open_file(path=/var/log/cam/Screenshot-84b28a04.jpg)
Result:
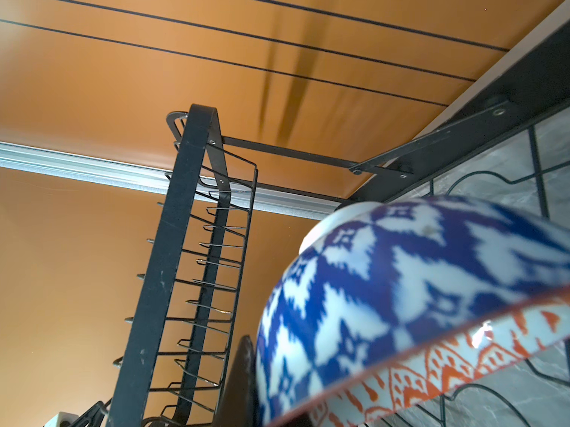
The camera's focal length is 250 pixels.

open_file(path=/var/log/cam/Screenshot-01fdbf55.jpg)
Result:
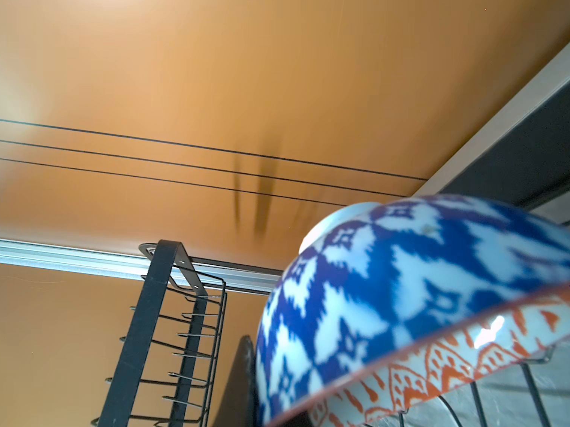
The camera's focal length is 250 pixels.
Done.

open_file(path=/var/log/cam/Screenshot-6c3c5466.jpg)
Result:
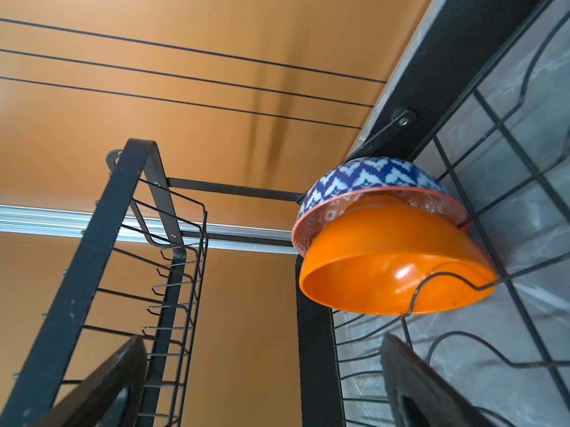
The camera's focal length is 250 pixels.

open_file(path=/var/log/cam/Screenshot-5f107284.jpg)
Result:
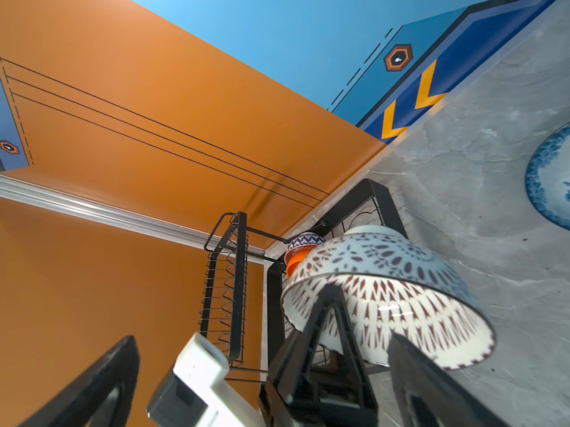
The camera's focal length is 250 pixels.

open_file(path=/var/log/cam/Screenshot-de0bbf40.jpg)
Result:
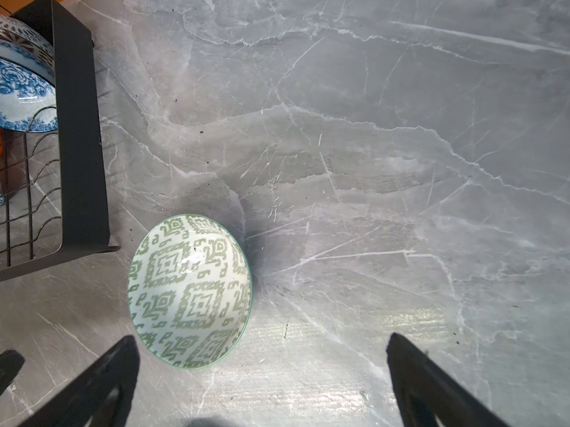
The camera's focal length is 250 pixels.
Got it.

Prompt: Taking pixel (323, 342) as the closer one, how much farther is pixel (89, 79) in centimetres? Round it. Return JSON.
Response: {"value_cm": 4}

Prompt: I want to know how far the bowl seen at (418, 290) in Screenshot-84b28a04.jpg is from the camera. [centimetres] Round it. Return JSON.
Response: {"value_cm": 5}

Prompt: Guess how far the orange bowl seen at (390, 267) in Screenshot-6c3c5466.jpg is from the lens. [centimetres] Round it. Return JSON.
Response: {"value_cm": 21}

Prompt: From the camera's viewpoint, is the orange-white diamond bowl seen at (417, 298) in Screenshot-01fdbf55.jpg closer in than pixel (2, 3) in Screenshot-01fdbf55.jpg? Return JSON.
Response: {"value": true}

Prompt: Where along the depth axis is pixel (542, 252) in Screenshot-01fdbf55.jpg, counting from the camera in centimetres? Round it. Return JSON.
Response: {"value_cm": 5}

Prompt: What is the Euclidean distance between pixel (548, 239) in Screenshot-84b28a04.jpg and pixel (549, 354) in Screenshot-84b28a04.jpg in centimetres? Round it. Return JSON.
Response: {"value_cm": 18}

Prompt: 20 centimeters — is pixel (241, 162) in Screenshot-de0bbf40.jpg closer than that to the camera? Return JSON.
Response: {"value": false}

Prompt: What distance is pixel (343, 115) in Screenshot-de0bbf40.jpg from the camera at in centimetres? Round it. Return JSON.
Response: {"value_cm": 26}

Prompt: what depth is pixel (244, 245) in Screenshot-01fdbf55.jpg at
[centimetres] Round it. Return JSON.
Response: {"value_cm": 50}

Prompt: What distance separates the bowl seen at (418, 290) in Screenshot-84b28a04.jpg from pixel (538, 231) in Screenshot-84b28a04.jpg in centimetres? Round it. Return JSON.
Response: {"value_cm": 3}

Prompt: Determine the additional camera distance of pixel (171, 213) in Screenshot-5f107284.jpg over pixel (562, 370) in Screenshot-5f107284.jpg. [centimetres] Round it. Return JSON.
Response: {"value_cm": 52}

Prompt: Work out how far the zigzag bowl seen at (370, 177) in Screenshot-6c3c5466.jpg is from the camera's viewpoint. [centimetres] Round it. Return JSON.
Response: {"value_cm": 16}

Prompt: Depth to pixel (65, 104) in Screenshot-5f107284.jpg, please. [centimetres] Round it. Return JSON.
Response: {"value_cm": 48}

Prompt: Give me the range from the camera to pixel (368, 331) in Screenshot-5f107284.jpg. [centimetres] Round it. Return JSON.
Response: {"value_cm": 20}

